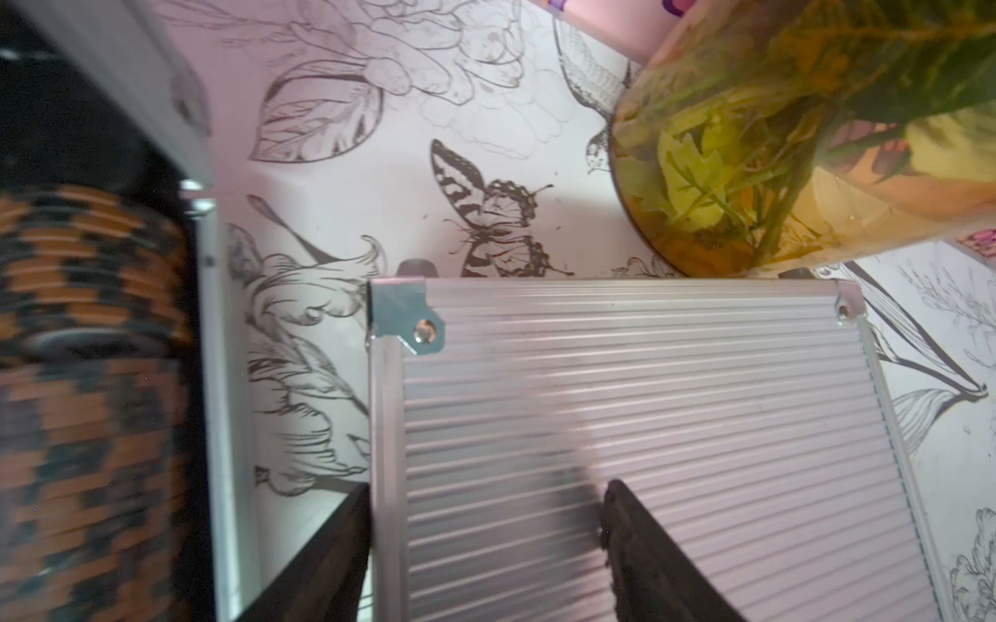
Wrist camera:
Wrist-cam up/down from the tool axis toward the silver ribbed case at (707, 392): up
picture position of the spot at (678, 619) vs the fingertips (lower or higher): lower
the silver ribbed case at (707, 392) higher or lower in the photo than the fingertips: higher
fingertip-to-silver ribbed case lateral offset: 0.072 m right
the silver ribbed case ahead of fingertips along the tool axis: 0.031 m
